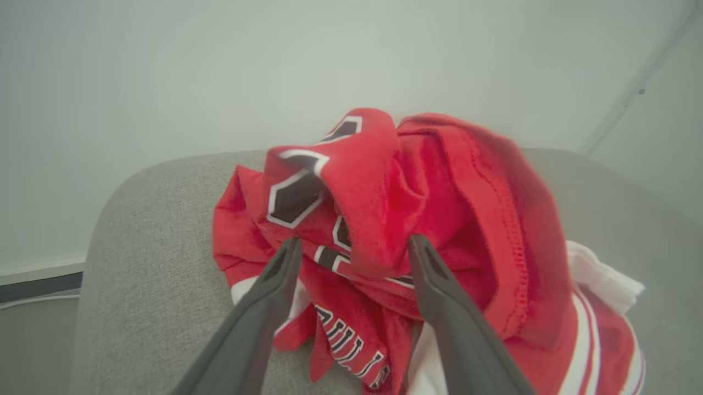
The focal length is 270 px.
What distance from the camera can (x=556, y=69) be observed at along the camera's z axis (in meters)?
0.628

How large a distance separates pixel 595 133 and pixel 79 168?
121.2 centimetres

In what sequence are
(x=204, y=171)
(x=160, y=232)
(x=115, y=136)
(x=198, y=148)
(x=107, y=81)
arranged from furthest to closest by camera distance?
(x=198, y=148) > (x=115, y=136) > (x=107, y=81) > (x=204, y=171) > (x=160, y=232)

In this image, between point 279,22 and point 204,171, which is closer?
point 204,171

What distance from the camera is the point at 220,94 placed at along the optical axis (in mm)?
401

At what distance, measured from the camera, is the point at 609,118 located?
0.748 meters

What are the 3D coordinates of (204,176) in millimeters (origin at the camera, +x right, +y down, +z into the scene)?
(-130, -38, 239)

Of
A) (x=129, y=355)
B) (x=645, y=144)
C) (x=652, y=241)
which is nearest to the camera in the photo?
(x=129, y=355)

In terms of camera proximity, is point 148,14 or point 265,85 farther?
point 265,85

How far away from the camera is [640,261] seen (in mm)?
257

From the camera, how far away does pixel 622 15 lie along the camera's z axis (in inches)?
21.50

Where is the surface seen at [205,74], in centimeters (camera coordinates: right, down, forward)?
(-20.4, -20.2, 37.4)

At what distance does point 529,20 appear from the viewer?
522mm

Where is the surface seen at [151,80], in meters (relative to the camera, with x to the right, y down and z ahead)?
(-0.264, -0.184, 0.351)

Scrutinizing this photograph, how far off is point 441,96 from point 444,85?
0.023 m

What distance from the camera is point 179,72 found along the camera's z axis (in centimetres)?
35.9

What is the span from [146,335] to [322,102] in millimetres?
436

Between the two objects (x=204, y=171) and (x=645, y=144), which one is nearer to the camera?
(x=204, y=171)

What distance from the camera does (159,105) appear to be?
0.376m

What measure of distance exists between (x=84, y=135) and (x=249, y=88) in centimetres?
23.3

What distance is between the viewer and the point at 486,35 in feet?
1.681

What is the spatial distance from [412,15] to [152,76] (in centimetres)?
39.9

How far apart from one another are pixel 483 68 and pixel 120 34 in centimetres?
62.1
